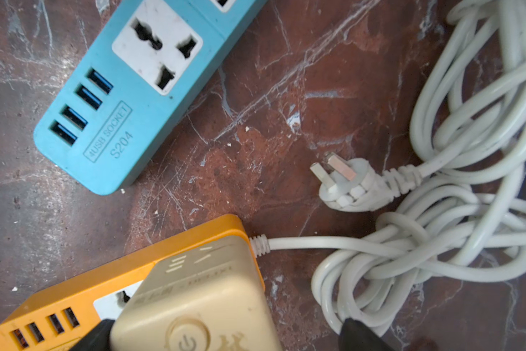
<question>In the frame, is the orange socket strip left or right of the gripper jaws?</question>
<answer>left</answer>
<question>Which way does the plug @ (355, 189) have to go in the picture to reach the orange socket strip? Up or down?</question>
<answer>down</answer>
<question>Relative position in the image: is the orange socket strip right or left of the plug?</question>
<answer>left</answer>
